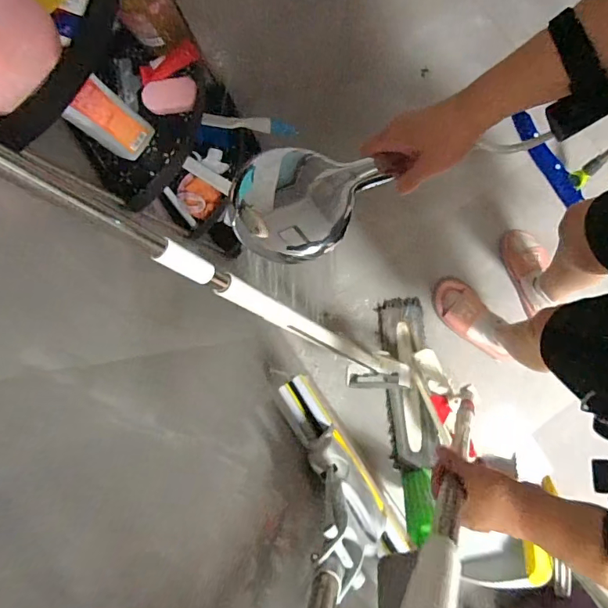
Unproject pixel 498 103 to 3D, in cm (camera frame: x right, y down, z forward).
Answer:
(17.6, -18.1, 37.1)

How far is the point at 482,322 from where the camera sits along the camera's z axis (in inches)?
45.89

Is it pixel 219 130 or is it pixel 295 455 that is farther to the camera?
pixel 219 130

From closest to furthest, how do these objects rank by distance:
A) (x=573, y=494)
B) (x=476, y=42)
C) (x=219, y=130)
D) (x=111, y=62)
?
(x=111, y=62)
(x=219, y=130)
(x=573, y=494)
(x=476, y=42)

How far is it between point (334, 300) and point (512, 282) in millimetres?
519

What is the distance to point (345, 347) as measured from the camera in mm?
838

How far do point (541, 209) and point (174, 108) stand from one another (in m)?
1.061

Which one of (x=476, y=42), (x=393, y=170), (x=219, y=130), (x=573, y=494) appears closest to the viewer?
(x=393, y=170)

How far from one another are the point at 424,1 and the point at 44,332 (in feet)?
4.762

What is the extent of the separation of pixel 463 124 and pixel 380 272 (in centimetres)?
90.7

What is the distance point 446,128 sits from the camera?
1.311ft

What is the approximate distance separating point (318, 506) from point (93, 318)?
0.437m

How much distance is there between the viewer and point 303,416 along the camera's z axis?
790mm

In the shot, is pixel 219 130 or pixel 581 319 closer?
pixel 581 319

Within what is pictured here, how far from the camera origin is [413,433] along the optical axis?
123.4 centimetres

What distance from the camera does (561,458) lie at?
3.852 ft

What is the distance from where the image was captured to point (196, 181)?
3.343 feet

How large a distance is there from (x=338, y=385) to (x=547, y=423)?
1.931ft

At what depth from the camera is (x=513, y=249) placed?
47.41 inches

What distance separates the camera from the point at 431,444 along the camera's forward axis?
121.7 cm

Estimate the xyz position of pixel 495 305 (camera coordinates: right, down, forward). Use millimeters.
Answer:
(560, 4, 1243)

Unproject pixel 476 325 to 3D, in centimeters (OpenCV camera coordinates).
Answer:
(47.1, 5.6, 116.7)

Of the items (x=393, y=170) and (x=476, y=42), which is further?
(x=476, y=42)
